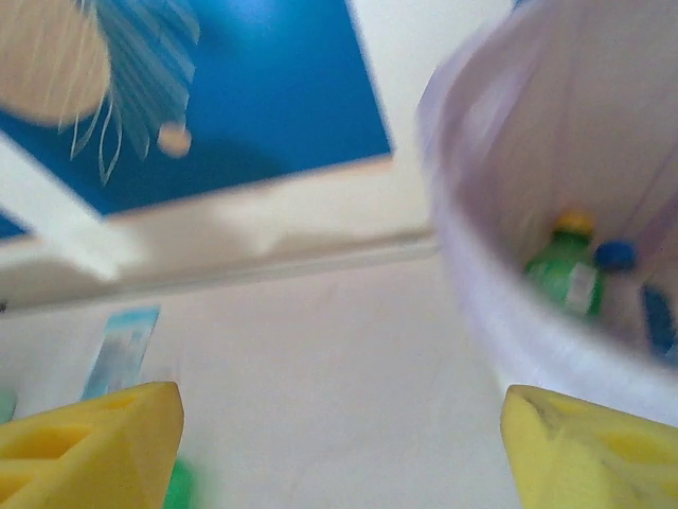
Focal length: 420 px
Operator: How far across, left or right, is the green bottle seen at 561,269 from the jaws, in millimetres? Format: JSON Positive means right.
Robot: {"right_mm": 169}
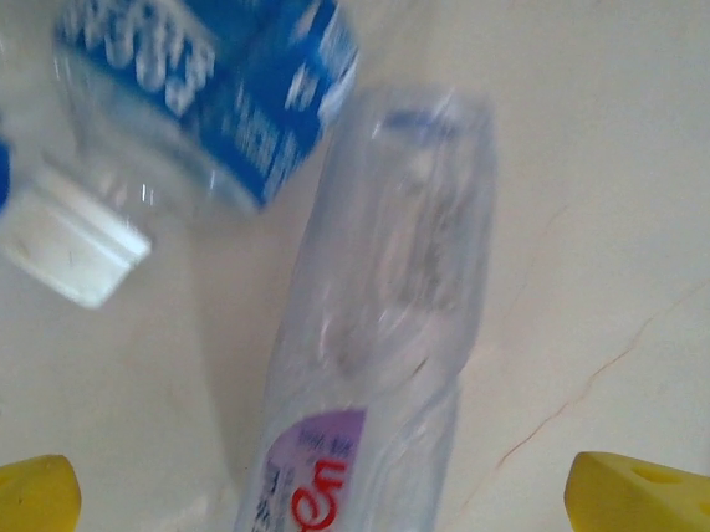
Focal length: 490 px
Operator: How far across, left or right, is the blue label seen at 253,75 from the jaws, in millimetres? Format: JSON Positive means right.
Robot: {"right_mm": -14}
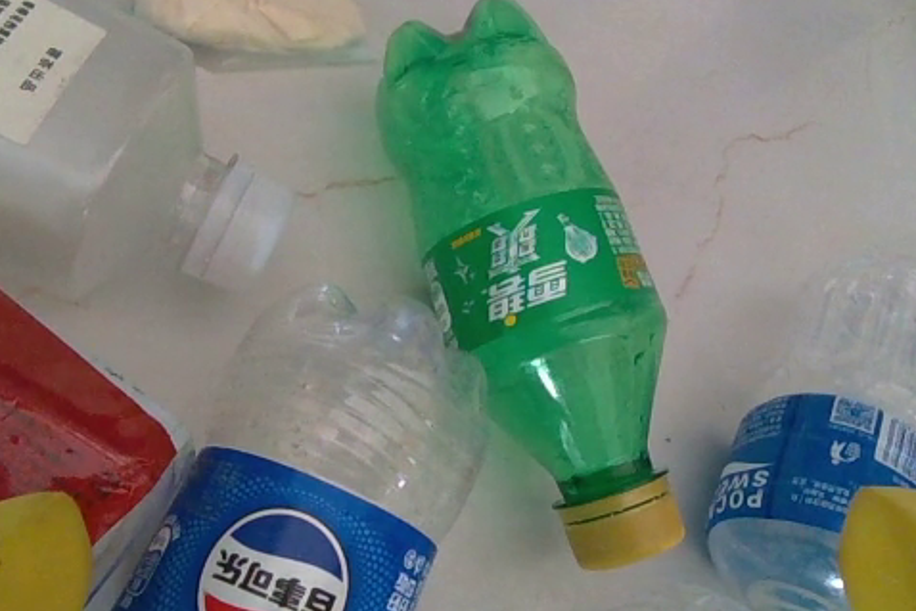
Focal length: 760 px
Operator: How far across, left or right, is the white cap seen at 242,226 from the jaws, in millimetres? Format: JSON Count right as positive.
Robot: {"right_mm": -50}
